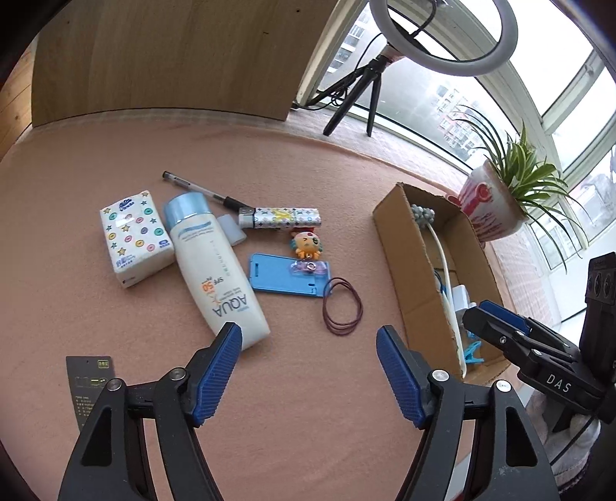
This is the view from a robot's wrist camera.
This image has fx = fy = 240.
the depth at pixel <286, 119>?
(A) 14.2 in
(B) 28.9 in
(A) 14.2 in
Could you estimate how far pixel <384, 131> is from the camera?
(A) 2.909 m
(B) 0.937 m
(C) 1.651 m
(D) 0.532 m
(D) 0.532 m
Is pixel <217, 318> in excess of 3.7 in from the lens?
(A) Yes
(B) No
(A) Yes
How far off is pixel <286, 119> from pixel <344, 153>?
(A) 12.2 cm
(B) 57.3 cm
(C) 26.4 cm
(A) 12.2 cm
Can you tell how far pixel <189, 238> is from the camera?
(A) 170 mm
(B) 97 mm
(A) 170 mm
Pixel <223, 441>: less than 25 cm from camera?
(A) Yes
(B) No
(A) Yes
